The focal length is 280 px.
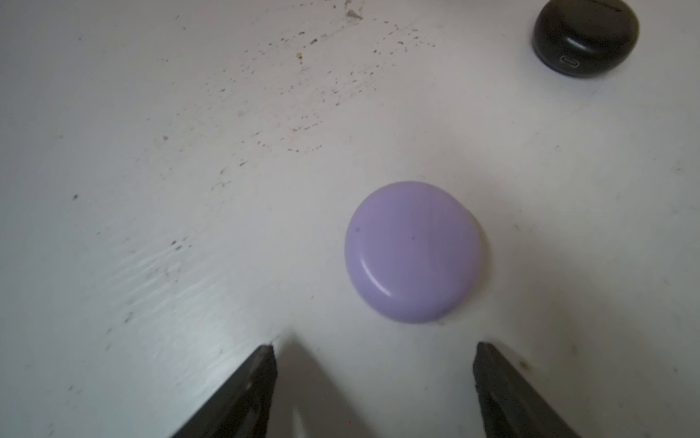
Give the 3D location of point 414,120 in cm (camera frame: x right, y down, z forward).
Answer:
(3.4, -4.7, 13.7)

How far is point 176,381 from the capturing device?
0.354 feet

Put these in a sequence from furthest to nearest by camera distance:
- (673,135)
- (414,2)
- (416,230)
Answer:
(414,2), (673,135), (416,230)

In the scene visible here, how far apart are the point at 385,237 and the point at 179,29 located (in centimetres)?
18.2

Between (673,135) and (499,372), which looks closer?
(499,372)

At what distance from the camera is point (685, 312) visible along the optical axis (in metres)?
0.10

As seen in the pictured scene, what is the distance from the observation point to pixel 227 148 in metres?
0.14

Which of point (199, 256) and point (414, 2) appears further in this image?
point (414, 2)

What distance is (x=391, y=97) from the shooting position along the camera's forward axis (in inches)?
5.64

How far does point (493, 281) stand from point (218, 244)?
0.11m

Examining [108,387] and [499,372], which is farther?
[108,387]

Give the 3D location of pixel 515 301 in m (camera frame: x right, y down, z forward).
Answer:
(0.064, 0.030, 0.104)

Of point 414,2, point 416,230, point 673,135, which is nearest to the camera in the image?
point 416,230

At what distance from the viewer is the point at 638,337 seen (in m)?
0.10

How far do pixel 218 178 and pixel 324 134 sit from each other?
53 millimetres

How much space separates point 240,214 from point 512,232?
0.386ft

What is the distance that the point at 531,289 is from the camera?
0.10m

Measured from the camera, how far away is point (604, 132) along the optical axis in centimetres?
12.5

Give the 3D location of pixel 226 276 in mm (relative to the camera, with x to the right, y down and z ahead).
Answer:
(-49, 21, 119)

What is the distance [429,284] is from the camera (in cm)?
9.2

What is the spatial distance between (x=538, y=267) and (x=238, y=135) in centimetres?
14.7

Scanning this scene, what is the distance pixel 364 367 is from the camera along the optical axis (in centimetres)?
10.3

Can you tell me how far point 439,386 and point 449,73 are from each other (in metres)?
0.14
